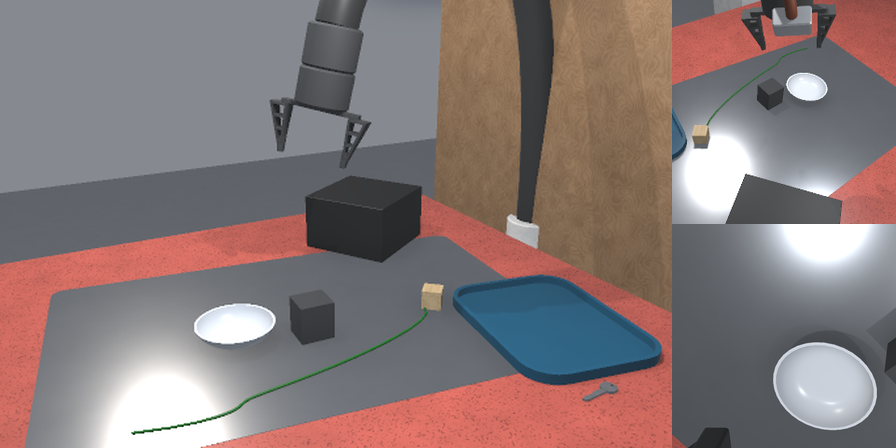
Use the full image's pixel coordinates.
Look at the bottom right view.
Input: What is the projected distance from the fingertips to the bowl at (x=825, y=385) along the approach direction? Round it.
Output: Roughly 23 centimetres ahead of the tips.
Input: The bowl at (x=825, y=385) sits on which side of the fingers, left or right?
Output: Easy: left.
